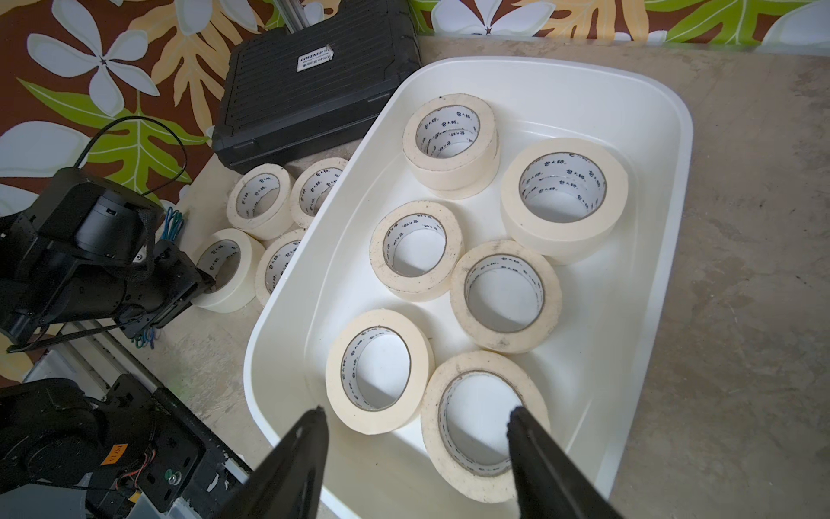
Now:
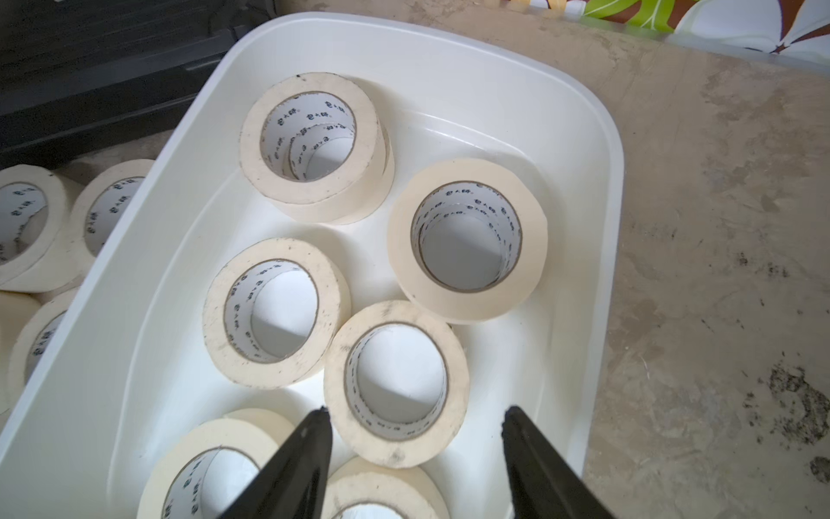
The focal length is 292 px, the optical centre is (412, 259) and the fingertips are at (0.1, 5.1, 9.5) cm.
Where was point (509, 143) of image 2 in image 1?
[596, 137]
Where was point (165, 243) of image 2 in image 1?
[354, 199]
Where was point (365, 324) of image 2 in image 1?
[480, 254]
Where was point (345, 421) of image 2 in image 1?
[465, 316]
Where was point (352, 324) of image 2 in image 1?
[471, 254]
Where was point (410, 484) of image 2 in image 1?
[513, 362]
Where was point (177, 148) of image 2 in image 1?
[369, 141]
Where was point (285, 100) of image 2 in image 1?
[432, 111]
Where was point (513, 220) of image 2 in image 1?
[599, 178]
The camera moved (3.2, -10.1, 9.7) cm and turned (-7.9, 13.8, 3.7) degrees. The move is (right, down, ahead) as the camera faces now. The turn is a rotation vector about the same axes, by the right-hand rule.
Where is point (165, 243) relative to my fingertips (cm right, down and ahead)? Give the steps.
Same point in image 1: (354, 199)
Lens distortion: small
Corrected for the turn = (354, 199) rotated by (7.9, -13.8, -3.7) degrees = (266, 155)
Disparity in x = 266 − 165 = 101 px
Pixels from centre = 266 − 412 = -146 px
Depth = (focal length × move right − pixels from centre × move ahead) / disparity = (292 × 3.2 − (-146) × 9.7) / 101 = (934.4 − (-1416.2)) / 101 = 2350.6 / 101 = 23.3 cm
Right of the camera ≈ -19.8 cm
Down from the camera ≈ -1.1 cm
From the fingertips = (right, down, depth) − fingertips = (-19.8, -1.1, 23.3) − (0.1, 5.1, 9.5) = (-19.9, -6.2, 13.8) cm
Between the fingers? no
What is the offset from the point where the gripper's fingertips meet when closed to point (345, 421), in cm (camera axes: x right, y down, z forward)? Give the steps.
Same point in image 1: (465, 316)
Lens distortion: small
Corrected for the turn = (465, 316) rotated by (7.9, -13.8, -3.7) degrees = (396, 273)
Disparity in y = 273 − 421 = -148 px
Pixels from centre = 273 − 259 = 14 px
Depth = (focal length × move down − pixels from centre × move ahead) / disparity = (292 × (-10.1) − 14 × 9.7) / (-148) = (-2949.2 − 135.8) / (-148) = -3085 / (-148) = 20.8 cm
Right of the camera ≈ -4.8 cm
Down from the camera ≈ 10.7 cm
From the fingertips = (right, down, depth) − fingertips = (-4.8, 10.7, 20.8) − (0.1, 5.1, 9.5) = (-4.9, 5.6, 11.3) cm
Between the fingers? no
